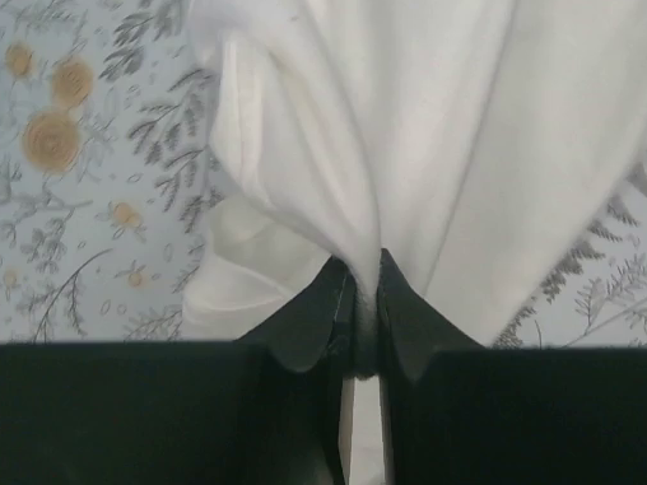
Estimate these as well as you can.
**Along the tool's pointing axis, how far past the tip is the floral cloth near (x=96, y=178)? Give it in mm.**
It's 127mm.

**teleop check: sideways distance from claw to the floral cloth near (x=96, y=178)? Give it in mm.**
Probably 172mm to the left.

